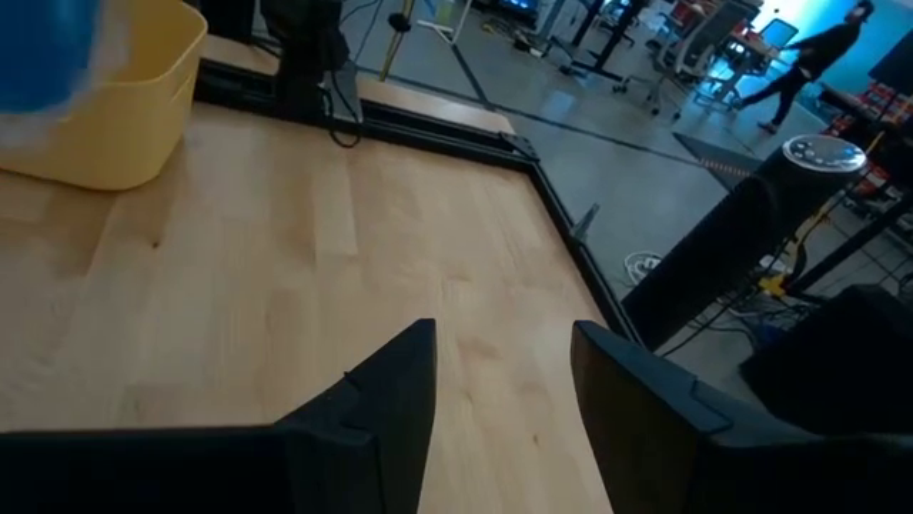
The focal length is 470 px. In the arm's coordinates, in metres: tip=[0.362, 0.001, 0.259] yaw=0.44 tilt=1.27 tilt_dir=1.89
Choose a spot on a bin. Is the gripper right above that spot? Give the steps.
Bin: at (116, 100)
Where the gripper would land: below the image
Error right in the image ≈ -0.232 m
Error up in the image ≈ 0.264 m
Image right, in the arm's axes = (cos(yaw), sin(yaw)) = (cos(0.44), sin(0.44)) = (0.905, 0.426)
Image up, in the arm's axes = (-sin(yaw), cos(yaw)) = (-0.426, 0.905)
Move = error right × image right + error up × image up = -0.232 × (0.905, 0.426) + 0.264 × (-0.426, 0.905) = (-0.322, 0.140) m
Target = tip + move = (0.362, 0.001) + (-0.322, 0.140) = (0.040, 0.141) m
Length of the move = √((-0.322)² + 0.140²) = 0.351 m
Lined up (within 0.02 m)? 0.351 ≥ 0.02, so no
